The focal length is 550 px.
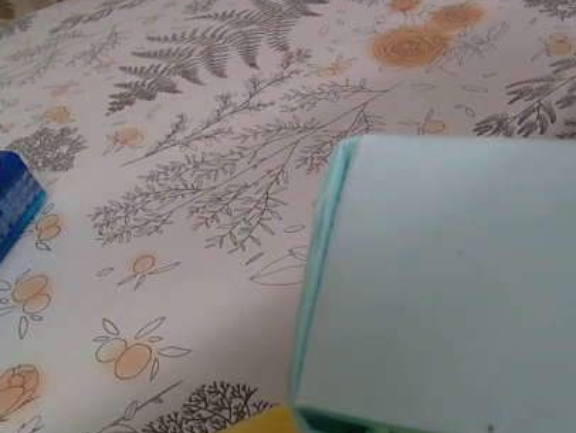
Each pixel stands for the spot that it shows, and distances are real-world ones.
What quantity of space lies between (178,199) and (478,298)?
0.196m

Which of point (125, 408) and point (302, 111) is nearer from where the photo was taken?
point (125, 408)

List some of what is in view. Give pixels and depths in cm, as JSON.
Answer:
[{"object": "box", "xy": [565, 287], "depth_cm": 5.2}]

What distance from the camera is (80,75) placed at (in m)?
0.345

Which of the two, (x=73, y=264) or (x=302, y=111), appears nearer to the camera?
(x=73, y=264)

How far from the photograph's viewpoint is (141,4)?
1.358 ft

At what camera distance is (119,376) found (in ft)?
0.585

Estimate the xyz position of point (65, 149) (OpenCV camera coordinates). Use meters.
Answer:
(-0.108, -0.033, 0.285)

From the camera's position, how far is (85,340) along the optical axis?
0.633 feet

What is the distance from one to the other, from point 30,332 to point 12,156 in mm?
77

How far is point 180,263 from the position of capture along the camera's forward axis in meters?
0.209

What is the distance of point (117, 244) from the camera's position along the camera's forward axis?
225mm

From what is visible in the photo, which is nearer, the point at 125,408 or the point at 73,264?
the point at 125,408

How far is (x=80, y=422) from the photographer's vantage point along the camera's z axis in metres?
0.170

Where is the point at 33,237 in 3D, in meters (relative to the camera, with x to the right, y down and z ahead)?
(-0.103, 0.009, 0.239)

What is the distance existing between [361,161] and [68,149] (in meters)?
0.246

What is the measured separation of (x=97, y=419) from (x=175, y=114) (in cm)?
16.4

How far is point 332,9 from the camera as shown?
1.139 ft
